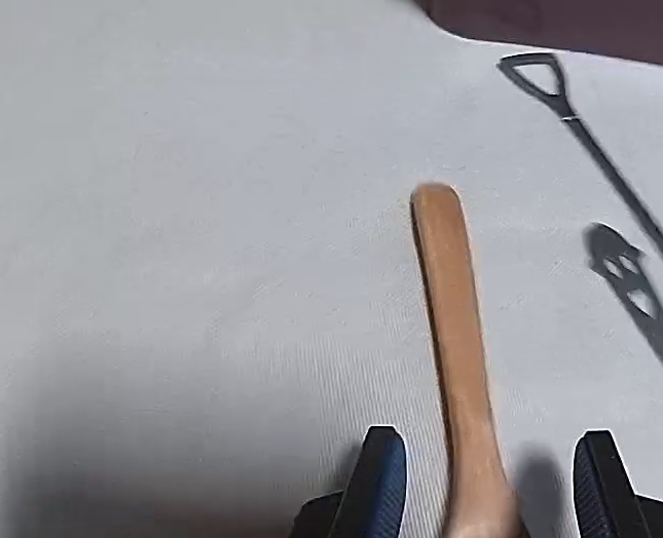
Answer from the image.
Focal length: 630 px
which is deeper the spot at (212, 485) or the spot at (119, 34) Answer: The spot at (119, 34).
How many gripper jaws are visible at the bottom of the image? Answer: Two gripper jaws are visible.
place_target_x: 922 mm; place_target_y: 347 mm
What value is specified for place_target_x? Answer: The value specified for place_target_x is 922 mm.
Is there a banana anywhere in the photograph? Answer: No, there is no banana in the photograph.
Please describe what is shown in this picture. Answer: A wooden utensil lies on a light grey surface between the two dark jaws of a gripper, with dark utensils to the right and part of a dark reddish-brown object at the top.
